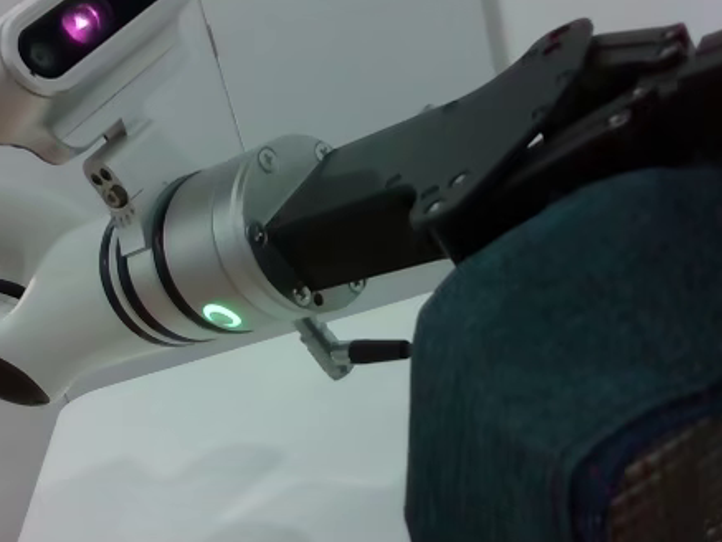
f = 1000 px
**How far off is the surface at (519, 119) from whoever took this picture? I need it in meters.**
~0.25 meters.

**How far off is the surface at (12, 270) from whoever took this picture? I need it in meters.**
~0.42 meters.

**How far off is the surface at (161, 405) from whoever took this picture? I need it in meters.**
~0.64 meters.

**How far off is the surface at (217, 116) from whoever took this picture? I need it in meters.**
~1.25 meters.

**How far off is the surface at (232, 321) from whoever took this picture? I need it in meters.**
~0.34 meters.

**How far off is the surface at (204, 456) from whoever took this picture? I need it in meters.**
~0.56 meters.

